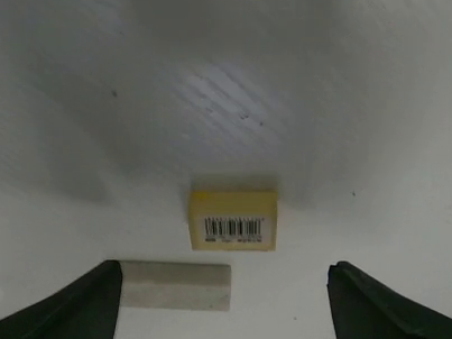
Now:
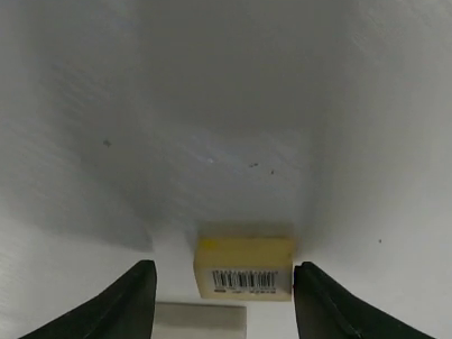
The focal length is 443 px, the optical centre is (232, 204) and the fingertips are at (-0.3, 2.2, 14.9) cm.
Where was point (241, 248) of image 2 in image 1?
[230, 198]
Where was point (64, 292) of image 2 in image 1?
[38, 252]
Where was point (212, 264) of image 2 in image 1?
[204, 212]
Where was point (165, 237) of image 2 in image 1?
[157, 191]
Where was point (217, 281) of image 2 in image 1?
[208, 229]
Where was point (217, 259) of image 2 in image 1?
[208, 208]
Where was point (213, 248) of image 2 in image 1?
[204, 199]
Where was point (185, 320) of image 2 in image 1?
[171, 277]
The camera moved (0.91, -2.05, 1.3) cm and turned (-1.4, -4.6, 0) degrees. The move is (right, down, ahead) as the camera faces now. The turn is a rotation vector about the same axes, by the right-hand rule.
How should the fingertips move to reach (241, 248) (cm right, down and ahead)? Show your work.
Match in image 1: (230, 198)
Lens distortion: small
Without the rotation = (230, 198) rotated by (1.4, 4.6, 0) degrees = (266, 187)
Parallax in y = 187 - 248 = -61 px
Pixels from centre = 187 - 204 = -17 px
Depth = (focal length * move down - pixels from centre * move ahead) / parallax = (443 * (-2.05) - (-17) * 1.3) / (-61) = (-908.15 - (-22.1)) / (-61) = -886.05 / (-61) = 14.5 cm
Right of the camera = (x - centre x) * depth / focal length = (241 - 232) * 14.5 / 443 = 0.3 cm
Down from the camera = (y - centre y) * depth / focal length = (248 - 204) * 14.5 / 443 = 1.4 cm
Offset = (right, down, depth) - fingertips = (0.3, 1.4, 14.5) - (-0.3, 2.2, 14.9) = (0.6, -0.8, -0.4) cm
Is that point where the fingertips would close? yes
